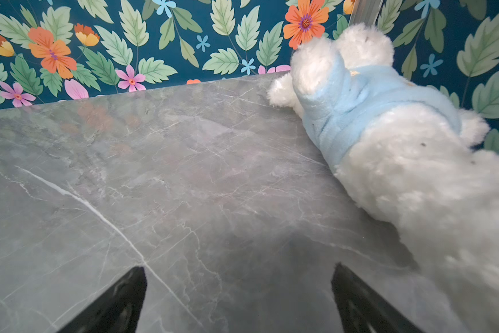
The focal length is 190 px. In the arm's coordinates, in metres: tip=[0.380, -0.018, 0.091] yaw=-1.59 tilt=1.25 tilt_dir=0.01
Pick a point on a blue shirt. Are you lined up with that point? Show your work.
Blue shirt: at (360, 92)
Going straight down, the gripper lands at: (240, 313)
Gap right in the picture ≈ 0.108 m
Gap up in the picture ≈ 0.123 m
Picture right, in the arm's axes = (cos(yaw), sin(yaw)) = (cos(-1.59), sin(-1.59)) = (-0.019, -1.000)
Picture up, in the arm's axes = (-sin(yaw), cos(yaw)) = (1.000, -0.019)
Move = gap right × picture right + gap up × picture up = 0.108 × (-0.019, -1.000) + 0.123 × (1.000, -0.019) = (0.121, -0.110) m
Goal = tip + move = (0.380, -0.018) + (0.121, -0.110) = (0.501, -0.128) m
Distance to move = √(0.121² + (-0.110)²) = 0.164 m
Lined up (within 0.02 m)? 0.164 ≥ 0.02, so no
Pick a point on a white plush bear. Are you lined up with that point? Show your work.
White plush bear: at (408, 168)
Going straight down, the gripper lands at: (240, 313)
Gap right in the picture ≈ 0.109 m
Gap up in the picture ≈ 0.053 m
Picture right, in the arm's axes = (cos(yaw), sin(yaw)) = (cos(-1.59), sin(-1.59)) = (-0.019, -1.000)
Picture up, in the arm's axes = (-sin(yaw), cos(yaw)) = (1.000, -0.019)
Move = gap right × picture right + gap up × picture up = 0.109 × (-0.019, -1.000) + 0.053 × (1.000, -0.019) = (0.051, -0.110) m
Goal = tip + move = (0.380, -0.018) + (0.051, -0.110) = (0.431, -0.128) m
Distance to move = √(0.051² + (-0.110)²) = 0.121 m
Lined up (within 0.02 m)? 0.121 ≥ 0.02, so no
